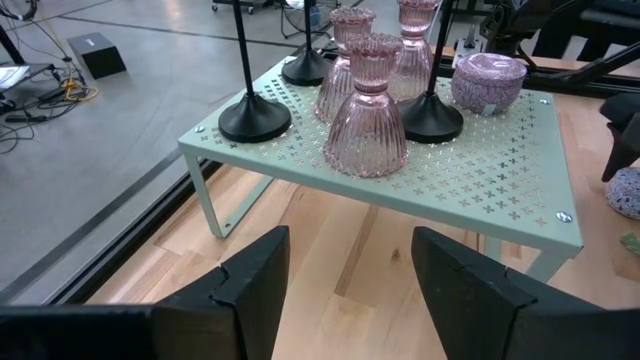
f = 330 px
> Quick check: the lilac cup wider than 1.2 in?
Yes.
> Work out how far the lilac cup is from the camera's viewpoint.
11.5 in.
